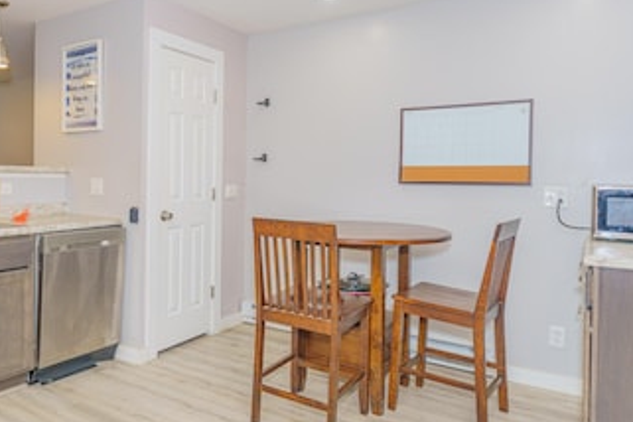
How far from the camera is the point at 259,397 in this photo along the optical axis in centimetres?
252

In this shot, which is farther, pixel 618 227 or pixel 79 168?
pixel 79 168

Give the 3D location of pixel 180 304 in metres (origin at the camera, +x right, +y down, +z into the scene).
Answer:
(-0.97, 0.65, 3.57)

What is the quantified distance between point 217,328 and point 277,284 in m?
1.56

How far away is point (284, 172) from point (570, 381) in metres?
2.20

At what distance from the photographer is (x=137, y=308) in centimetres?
325

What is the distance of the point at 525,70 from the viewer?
11.1 ft

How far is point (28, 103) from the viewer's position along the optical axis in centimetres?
571

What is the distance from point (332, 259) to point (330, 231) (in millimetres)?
120

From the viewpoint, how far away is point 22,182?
3213mm

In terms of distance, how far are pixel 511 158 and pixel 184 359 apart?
7.79ft

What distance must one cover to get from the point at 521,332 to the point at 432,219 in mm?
817

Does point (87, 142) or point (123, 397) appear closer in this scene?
point (123, 397)

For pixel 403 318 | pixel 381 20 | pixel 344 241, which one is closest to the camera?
pixel 344 241

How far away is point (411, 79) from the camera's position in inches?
144

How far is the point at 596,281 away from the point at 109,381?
2.46m

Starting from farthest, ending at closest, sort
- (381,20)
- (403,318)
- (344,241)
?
(381,20)
(403,318)
(344,241)

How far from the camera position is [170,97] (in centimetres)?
337

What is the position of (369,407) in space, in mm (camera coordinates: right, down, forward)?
(236, 984, 2790)

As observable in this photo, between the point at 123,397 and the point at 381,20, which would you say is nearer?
the point at 123,397

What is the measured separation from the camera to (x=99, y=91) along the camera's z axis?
10.7 feet

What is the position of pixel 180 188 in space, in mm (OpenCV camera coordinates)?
(-958, -160, 3511)

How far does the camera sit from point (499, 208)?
3448 millimetres
